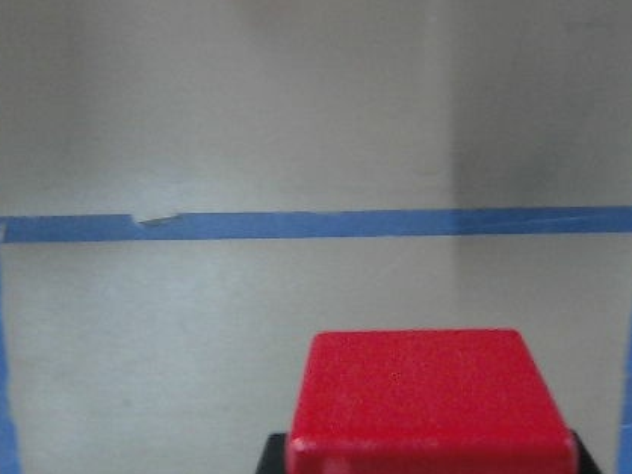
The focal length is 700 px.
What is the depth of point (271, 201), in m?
0.254
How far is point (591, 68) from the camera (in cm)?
24.5
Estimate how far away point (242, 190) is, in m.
0.253
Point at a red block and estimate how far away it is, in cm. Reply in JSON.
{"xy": [433, 449], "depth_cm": 11.9}
